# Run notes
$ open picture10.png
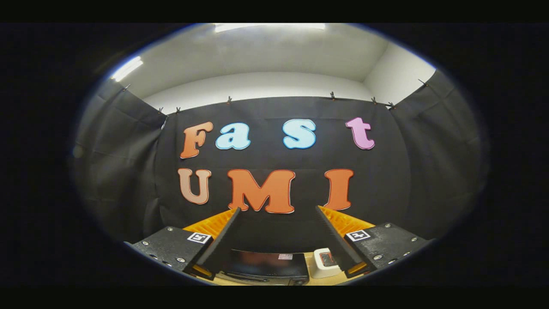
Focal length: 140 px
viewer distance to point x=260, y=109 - 36.9 inches
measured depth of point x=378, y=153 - 30.8 inches
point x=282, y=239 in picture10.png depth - 26.1 inches
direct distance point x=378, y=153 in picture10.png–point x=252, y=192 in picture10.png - 34.1 inches
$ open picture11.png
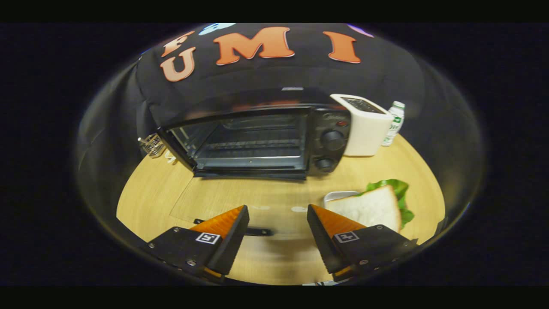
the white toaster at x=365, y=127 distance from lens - 10.2 inches
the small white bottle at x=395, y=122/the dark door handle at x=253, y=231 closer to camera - the dark door handle
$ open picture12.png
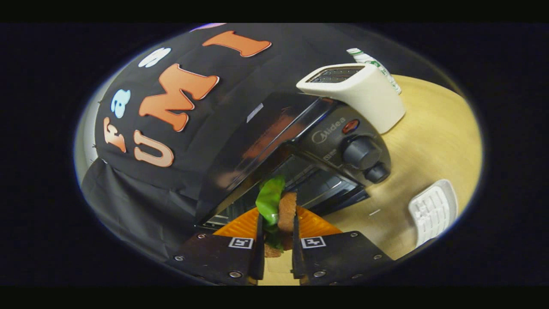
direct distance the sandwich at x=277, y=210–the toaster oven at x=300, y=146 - 2.6 inches
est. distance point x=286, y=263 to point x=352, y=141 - 13.9 inches
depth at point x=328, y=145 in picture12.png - 4.4 inches
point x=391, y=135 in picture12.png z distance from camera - 7.7 inches
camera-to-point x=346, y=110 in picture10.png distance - 35.7 inches
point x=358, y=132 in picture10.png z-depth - 32.9 inches
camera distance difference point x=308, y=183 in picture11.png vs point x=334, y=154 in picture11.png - 2.9 inches
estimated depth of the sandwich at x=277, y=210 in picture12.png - 4.6 inches
